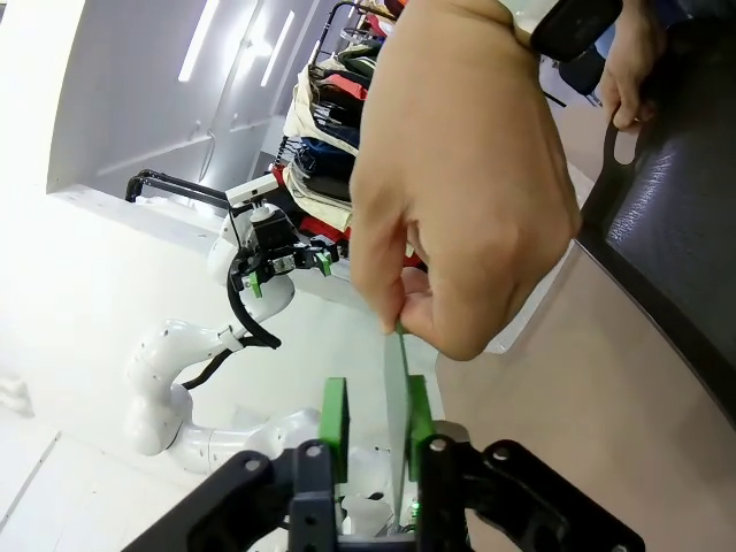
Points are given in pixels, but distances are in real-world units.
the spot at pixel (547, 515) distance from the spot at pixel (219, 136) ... 4.74m.
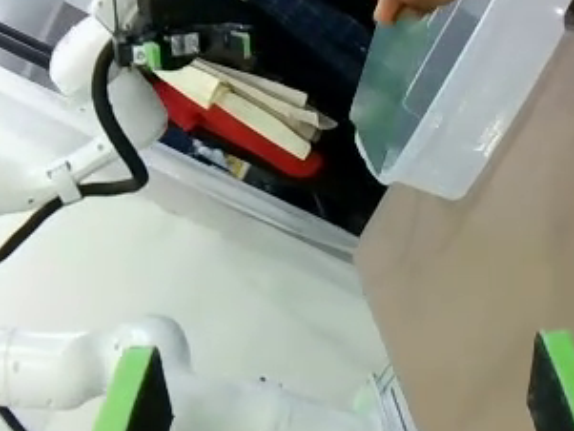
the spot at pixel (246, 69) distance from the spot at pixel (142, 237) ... 0.58m.
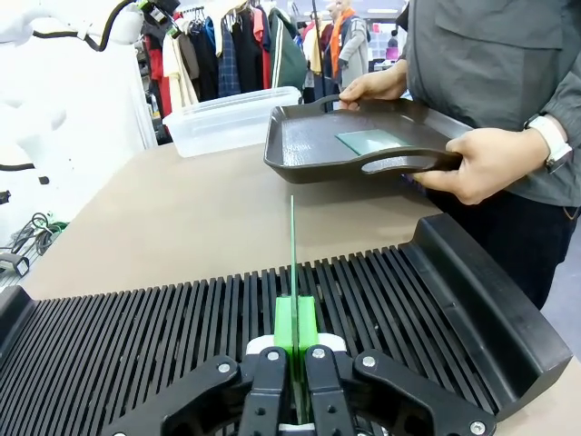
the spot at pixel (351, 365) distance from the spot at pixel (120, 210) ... 0.54m.
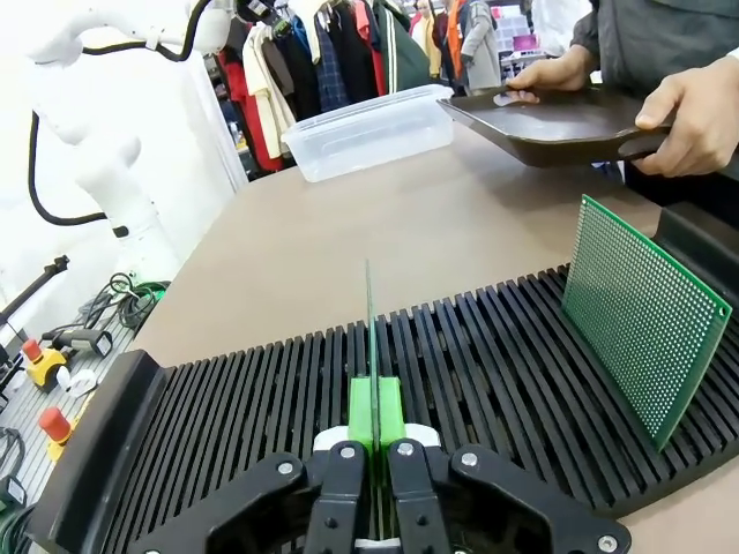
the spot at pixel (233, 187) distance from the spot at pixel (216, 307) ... 1.80m.
